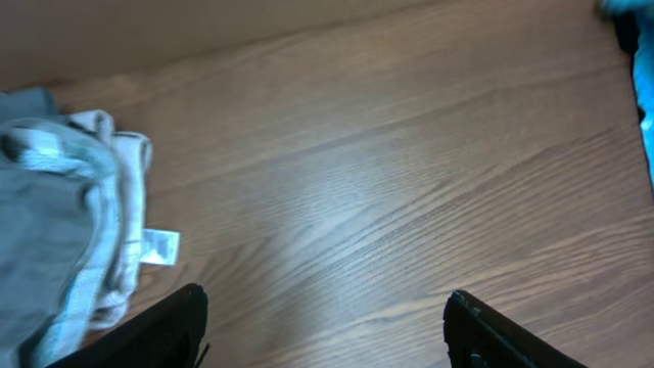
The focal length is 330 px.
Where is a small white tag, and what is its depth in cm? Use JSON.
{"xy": [159, 249], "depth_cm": 36.7}
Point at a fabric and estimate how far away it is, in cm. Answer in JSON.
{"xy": [130, 144], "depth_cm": 36.4}
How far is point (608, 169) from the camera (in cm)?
45.1
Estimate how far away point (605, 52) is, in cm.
49.6
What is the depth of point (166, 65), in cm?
42.2
